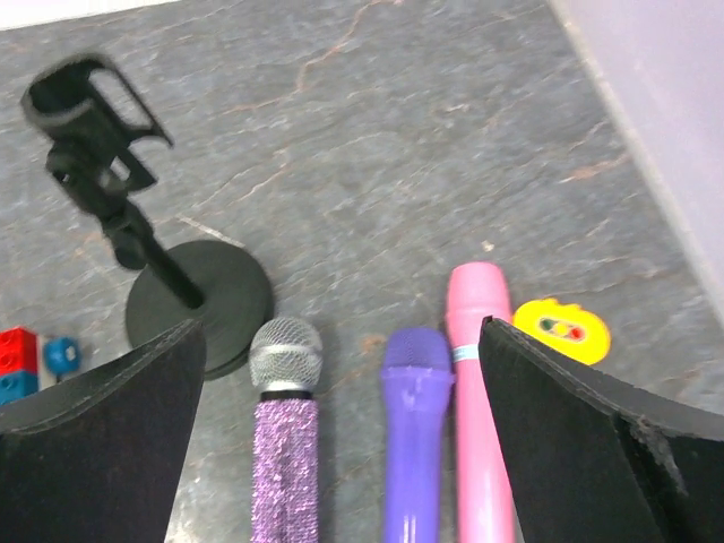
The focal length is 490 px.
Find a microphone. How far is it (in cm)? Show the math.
Position in the image: (287, 344)
Endpoints: (255, 429), (317, 429)
Apparent span = 317 - 255 = 62 px
Real span: about 3.9 cm
Distance = focal length * real span / apparent span = 490 * 3.9 / 62 = 30.8 cm
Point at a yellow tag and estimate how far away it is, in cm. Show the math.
Position in the image: (563, 327)
Endpoints: (523, 305), (608, 348)
Apparent span = sqrt((608 - 523)^2 + (348 - 305)^2) = 95 px
Real span: about 6.0 cm
Distance = focal length * real span / apparent span = 490 * 6.0 / 95 = 30.9 cm
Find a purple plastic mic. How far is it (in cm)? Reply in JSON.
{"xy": [417, 367], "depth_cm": 30.6}
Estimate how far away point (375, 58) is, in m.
0.492
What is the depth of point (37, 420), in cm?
7.4
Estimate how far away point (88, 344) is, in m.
0.376
